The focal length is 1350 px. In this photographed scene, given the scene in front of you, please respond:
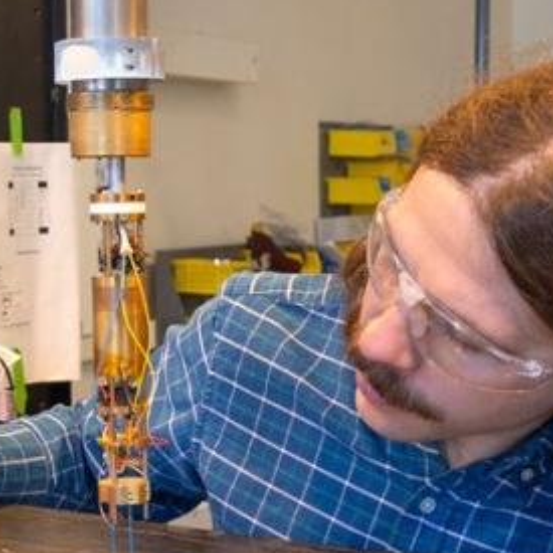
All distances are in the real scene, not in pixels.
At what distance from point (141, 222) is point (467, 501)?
474 mm

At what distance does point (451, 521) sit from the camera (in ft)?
3.73

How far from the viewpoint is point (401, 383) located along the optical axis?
103 centimetres

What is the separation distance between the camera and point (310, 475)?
1.18 meters

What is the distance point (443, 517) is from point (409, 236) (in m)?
0.27

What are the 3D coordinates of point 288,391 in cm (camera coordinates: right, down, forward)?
(1, 10, 122)

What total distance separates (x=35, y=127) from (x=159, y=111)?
5.65 ft

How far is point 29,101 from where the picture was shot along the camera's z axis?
5.98 feet

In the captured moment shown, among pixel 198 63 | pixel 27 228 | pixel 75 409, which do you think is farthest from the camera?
pixel 198 63

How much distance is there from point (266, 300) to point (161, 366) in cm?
13

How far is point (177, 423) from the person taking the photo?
1.27m

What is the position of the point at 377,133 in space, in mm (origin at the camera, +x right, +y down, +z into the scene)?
(305, -433, 4140)

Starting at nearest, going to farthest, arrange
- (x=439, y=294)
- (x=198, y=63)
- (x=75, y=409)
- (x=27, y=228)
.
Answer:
(x=439, y=294) < (x=75, y=409) < (x=27, y=228) < (x=198, y=63)

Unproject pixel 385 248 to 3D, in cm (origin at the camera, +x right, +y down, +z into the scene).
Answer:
(8, -2, 105)

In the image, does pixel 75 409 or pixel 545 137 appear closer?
pixel 545 137

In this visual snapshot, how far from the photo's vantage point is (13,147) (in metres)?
1.79

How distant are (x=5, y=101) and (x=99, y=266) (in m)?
1.05

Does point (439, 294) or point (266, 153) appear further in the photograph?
point (266, 153)

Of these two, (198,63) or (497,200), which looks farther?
(198,63)

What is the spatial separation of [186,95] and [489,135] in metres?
2.63

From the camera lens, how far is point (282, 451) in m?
1.20

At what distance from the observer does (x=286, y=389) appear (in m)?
1.23

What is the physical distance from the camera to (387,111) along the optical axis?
4629 millimetres
